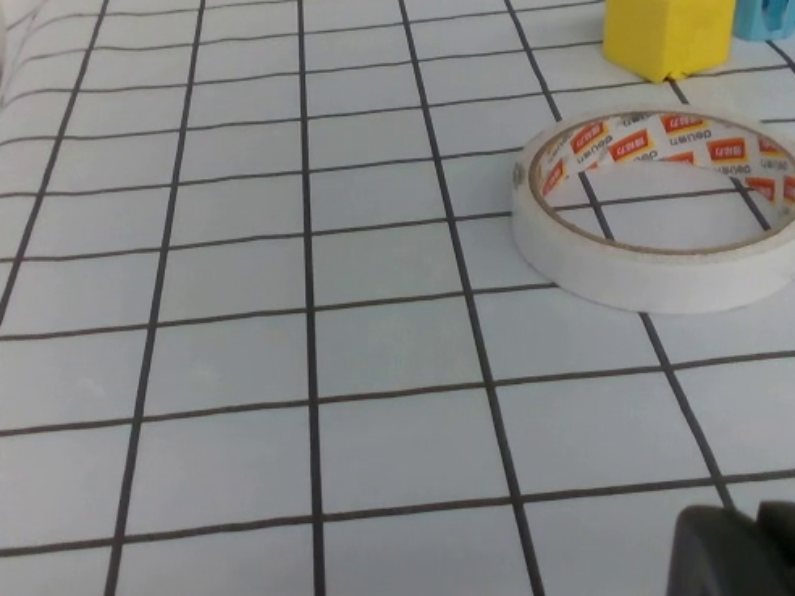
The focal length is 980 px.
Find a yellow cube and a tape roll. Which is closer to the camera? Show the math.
Yellow cube: pixel (671, 13), depth: about 41.7 cm
Tape roll: pixel (668, 204), depth: about 36.4 cm
Compare the depths: 36.4 < 41.7
Answer: tape roll
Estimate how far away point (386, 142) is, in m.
0.414
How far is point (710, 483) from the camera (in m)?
0.260
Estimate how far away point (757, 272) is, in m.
0.308
